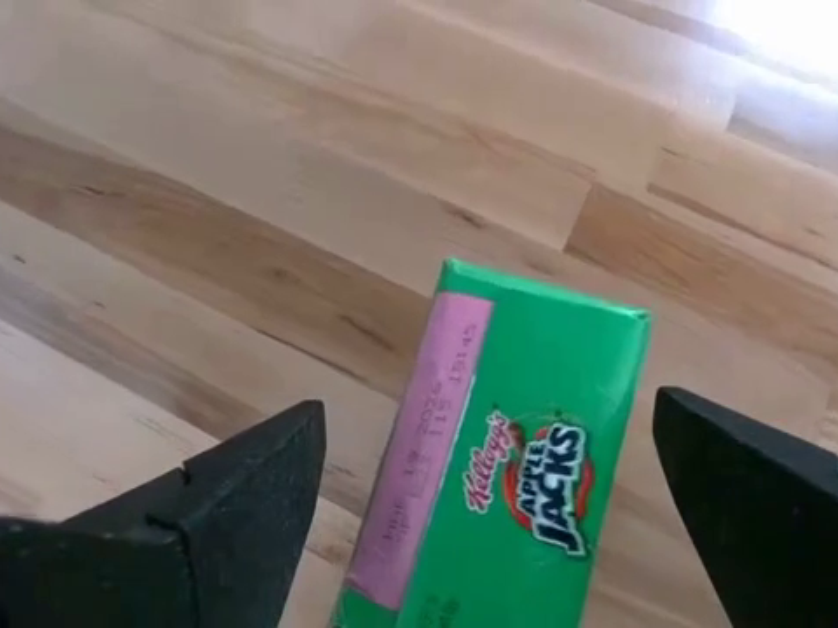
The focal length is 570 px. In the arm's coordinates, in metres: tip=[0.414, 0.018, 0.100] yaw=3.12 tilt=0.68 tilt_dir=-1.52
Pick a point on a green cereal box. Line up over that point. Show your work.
Green cereal box: at (494, 477)
Spot straight below the gripper: (494, 408)
Gap right in the picture: about -0.001 m
Gap up in the picture: about -0.013 m
Picture right, in the arm's axes = (cos(yaw), sin(yaw)) = (cos(3.12), sin(3.12)) = (-1.000, 0.022)
Picture up, in the arm's axes = (-sin(yaw), cos(yaw)) = (-0.022, -1.000)
Move = gap right * picture right + gap up * picture up = -0.001 * (-1.000, 0.022) + (-0.013) * (-0.022, -1.000) = (0.001, 0.013) m
New position = tip + move = (0.414, 0.018) + (0.001, 0.013) = (0.415, 0.031) m
Length of the move = sqrt(0.001^2 + 0.013^2) = 0.013 m
Already lined up (within 0.02 m)? 0.013 < 0.02, so yes
